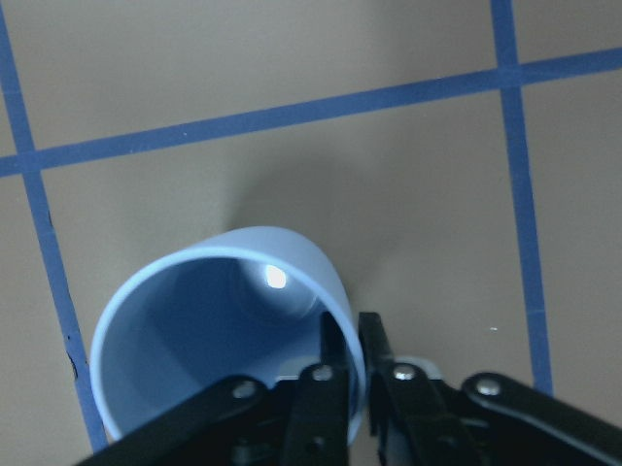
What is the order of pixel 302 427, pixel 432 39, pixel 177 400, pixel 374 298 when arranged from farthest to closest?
pixel 374 298 > pixel 432 39 > pixel 177 400 > pixel 302 427

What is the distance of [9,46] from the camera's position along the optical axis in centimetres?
22.6

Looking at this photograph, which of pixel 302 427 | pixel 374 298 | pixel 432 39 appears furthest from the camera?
pixel 374 298

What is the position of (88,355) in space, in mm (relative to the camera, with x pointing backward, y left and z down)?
(-253, 128, 69)

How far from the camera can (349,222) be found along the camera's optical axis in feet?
0.769

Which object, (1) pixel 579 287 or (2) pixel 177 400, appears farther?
(1) pixel 579 287

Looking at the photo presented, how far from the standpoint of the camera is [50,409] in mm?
258

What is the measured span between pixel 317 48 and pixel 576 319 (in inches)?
7.62

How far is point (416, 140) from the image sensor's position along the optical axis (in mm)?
227

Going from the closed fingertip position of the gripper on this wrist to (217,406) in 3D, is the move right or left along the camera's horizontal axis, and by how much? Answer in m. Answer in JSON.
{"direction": "left", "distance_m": 0.034}

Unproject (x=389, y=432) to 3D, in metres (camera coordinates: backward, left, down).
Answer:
(-0.107, -0.016, 0.047)

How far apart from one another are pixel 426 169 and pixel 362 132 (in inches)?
1.45

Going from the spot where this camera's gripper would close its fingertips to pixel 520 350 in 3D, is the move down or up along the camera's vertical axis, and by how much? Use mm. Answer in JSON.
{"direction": "down", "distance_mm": 25}

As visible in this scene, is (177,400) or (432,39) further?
(432,39)

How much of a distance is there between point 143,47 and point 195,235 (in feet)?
0.318

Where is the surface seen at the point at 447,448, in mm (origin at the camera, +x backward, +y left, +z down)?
(-80, -23, 38)

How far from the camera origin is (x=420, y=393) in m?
0.105

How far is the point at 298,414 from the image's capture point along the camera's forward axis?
0.314 feet

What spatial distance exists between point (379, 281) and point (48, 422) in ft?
0.676

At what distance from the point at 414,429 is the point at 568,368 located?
19.3 centimetres

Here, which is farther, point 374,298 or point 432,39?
point 374,298

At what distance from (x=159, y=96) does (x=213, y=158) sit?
0.041 m

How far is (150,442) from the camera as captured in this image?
0.294 ft

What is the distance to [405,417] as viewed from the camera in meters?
0.095

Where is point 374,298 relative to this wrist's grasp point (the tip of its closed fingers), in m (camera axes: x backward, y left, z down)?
(-0.081, -0.018, -0.003)

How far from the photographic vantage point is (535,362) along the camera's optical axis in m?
0.243

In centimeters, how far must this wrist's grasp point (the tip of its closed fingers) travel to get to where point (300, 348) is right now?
6.0
